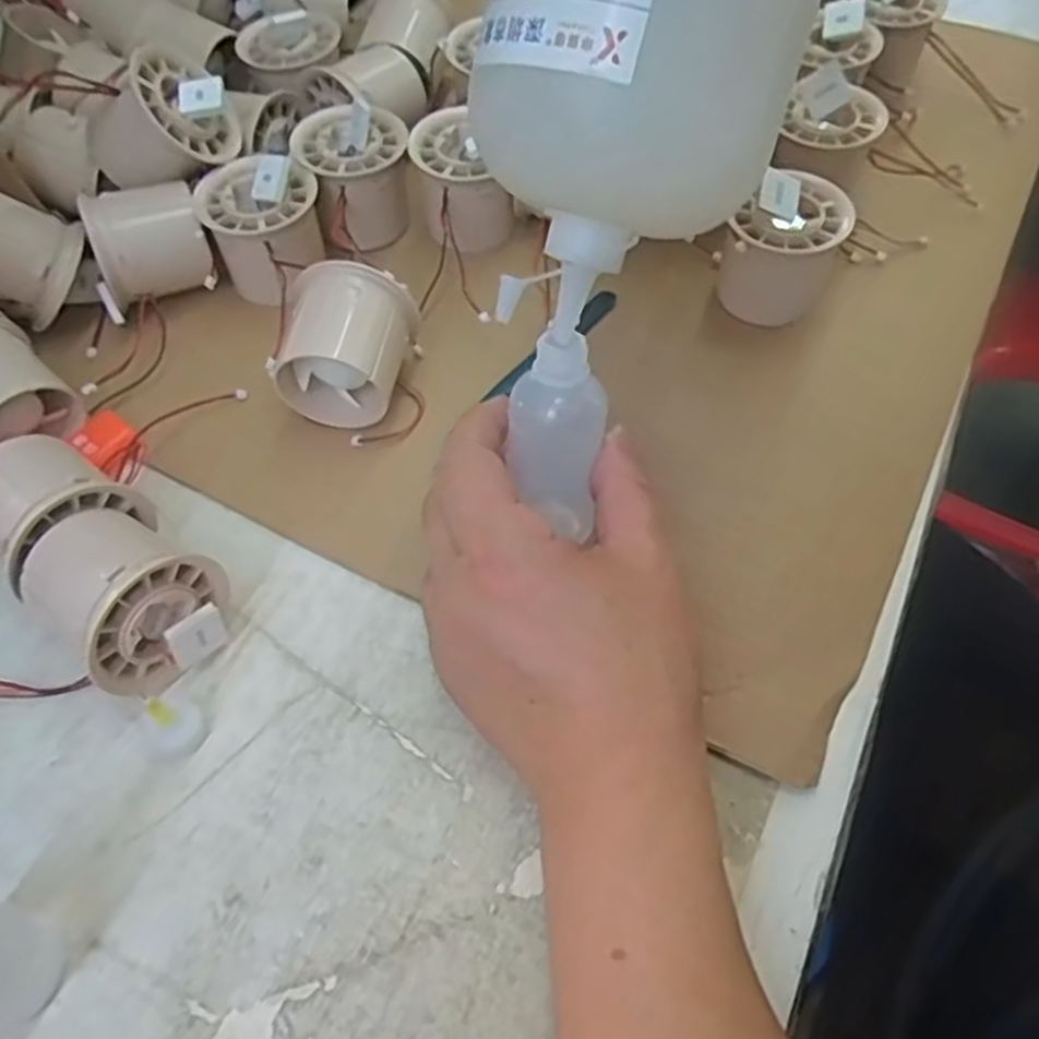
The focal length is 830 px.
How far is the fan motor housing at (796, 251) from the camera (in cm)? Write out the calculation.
Edge pixels: (813, 174), (744, 323)
Physical size: about 7.6 cm
Size in the image = sqrt((813 - 744)^2 + (323 - 174)^2) = 164 px
Distance = focal length * physical size / size in the image = 830 * 7.6 / 164 = 38.5 cm
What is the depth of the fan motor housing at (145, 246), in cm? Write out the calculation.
Edge pixels: (127, 189), (163, 296)
Physical size: about 5.5 cm
Size in the image = sqrt((163 - 127)^2 + (296 - 189)^2) = 113 px
Distance = focal length * physical size / size in the image = 830 * 5.5 / 113 = 40.4 cm
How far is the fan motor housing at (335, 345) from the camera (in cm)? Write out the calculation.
Edge pixels: (364, 264), (324, 426)
Physical size: about 7.3 cm
Size in the image = sqrt((364 - 324)^2 + (426 - 264)^2) = 167 px
Distance = focal length * physical size / size in the image = 830 * 7.3 / 167 = 36.3 cm
